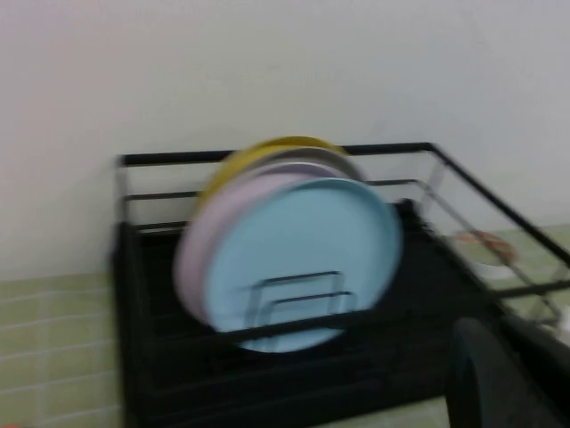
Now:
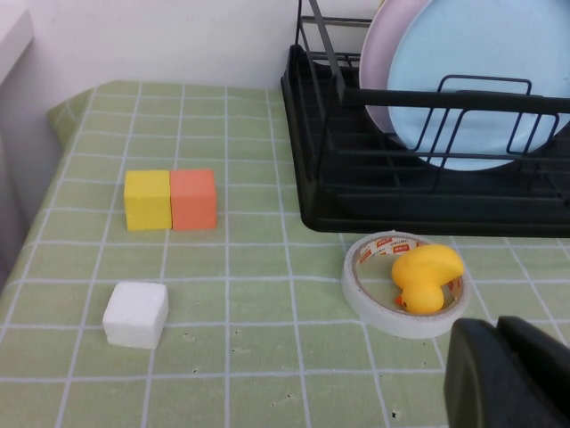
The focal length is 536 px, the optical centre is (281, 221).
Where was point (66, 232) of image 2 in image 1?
out of view
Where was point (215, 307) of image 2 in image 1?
out of view
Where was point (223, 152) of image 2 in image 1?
[38, 373]
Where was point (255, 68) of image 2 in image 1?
[73, 254]
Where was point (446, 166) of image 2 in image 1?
[277, 349]
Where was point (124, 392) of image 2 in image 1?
out of view
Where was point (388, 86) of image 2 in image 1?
[205, 290]
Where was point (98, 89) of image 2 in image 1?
out of view
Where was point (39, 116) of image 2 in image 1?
out of view
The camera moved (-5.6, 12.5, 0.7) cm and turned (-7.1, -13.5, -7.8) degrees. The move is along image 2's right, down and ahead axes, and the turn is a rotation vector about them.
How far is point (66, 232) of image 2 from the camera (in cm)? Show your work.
Match in image 1: out of view, so can't triangulate
Depth: about 44.4 cm
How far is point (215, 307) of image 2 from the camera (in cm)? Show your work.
Match in image 1: out of view, so can't triangulate
Depth: about 39.3 cm
